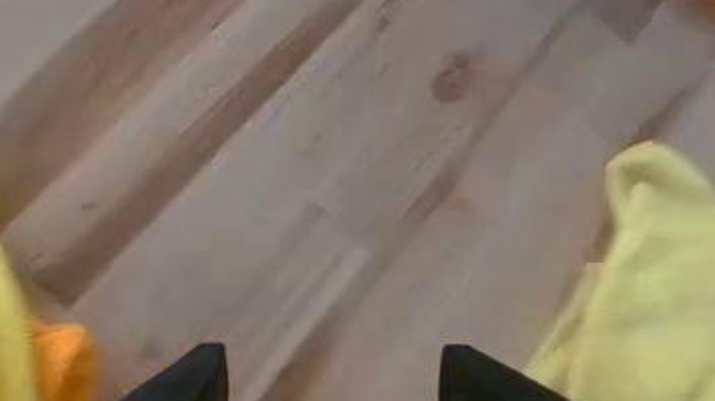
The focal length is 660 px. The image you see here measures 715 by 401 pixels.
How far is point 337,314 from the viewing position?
0.31 m

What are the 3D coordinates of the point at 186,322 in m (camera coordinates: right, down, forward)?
(-0.077, 0.055, 0.286)

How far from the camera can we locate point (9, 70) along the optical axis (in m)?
0.29

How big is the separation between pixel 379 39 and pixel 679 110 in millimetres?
190

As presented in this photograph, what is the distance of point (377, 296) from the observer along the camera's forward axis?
32.1cm

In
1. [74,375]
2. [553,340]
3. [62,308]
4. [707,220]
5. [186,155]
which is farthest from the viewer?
[707,220]

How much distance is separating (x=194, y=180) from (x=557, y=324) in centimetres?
19.6

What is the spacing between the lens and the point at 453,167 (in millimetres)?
357

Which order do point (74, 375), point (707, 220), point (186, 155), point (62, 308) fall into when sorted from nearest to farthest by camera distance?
point (74, 375) < point (62, 308) < point (186, 155) < point (707, 220)

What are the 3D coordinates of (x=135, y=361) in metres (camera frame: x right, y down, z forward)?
(-0.097, 0.070, 0.274)

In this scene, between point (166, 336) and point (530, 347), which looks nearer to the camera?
point (166, 336)

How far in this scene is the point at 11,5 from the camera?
0.996 ft

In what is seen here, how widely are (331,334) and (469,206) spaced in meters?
0.10

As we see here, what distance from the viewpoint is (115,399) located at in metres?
0.27

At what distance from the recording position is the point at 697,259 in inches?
13.99

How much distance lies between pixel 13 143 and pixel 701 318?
337 millimetres

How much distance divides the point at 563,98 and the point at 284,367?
22.2 centimetres

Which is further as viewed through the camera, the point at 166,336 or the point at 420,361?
the point at 420,361

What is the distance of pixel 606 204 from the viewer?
15.03 inches

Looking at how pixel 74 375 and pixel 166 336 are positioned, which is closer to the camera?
pixel 74 375

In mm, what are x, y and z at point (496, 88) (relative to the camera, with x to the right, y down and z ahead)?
(74, -60, 381)

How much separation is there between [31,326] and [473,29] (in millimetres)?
280

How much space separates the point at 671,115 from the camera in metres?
0.42
